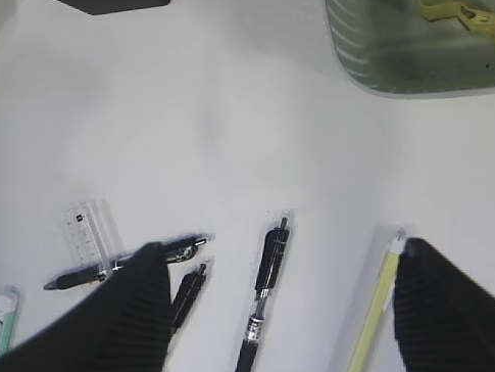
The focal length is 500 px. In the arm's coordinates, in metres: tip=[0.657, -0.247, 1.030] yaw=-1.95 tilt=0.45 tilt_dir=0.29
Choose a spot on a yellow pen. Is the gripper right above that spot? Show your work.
Yellow pen: pixel (380, 301)
Spot straight below the gripper: (371, 160)
Offset right in the image ≈ 0.008 m
Offset up in the image ≈ -0.093 m
Image right, in the arm's axes = (cos(yaw), sin(yaw)) = (cos(-1.95), sin(-1.95)) = (-0.370, -0.929)
Image up, in the arm's axes = (-sin(yaw), cos(yaw)) = (0.929, -0.370)
Move = offset right · image right + offset up · image up = 0.008 · (-0.370, -0.929) + (-0.093) · (0.929, -0.370) = (-0.089, 0.027) m
Target = tip + move = (0.657, -0.247) + (-0.089, 0.027) = (0.568, -0.220) m
Length of the move = √((-0.089)² + 0.027²) = 0.093 m
Lined up (within 0.02 m)? 0.093 ≥ 0.02, so no
